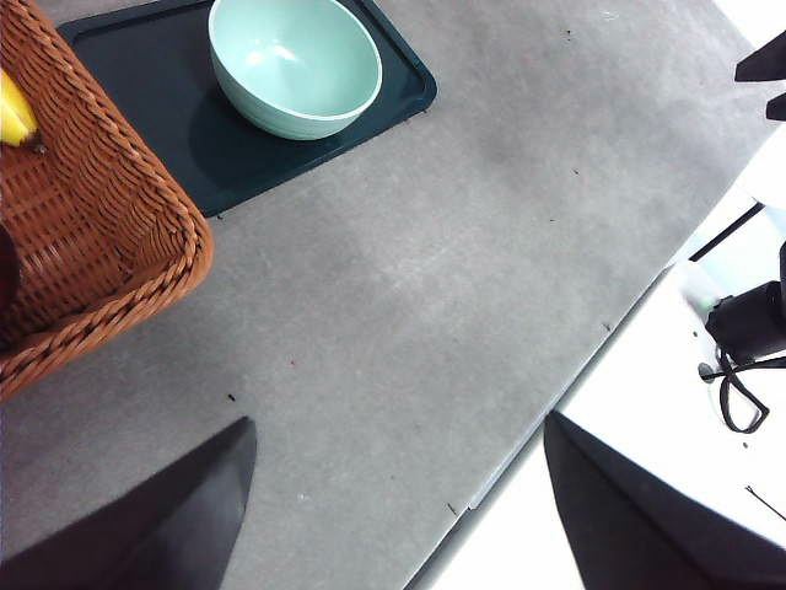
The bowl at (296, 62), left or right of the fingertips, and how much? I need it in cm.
8.4 cm left
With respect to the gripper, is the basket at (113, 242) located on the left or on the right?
left
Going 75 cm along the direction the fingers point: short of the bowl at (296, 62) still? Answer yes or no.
no
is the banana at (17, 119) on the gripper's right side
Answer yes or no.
no
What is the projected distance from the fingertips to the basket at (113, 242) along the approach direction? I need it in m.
approximately 0.215 m
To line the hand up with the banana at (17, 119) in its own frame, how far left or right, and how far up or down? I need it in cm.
21.1 cm left / 5.4 cm up
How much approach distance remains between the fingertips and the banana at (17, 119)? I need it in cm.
approximately 21.5 cm
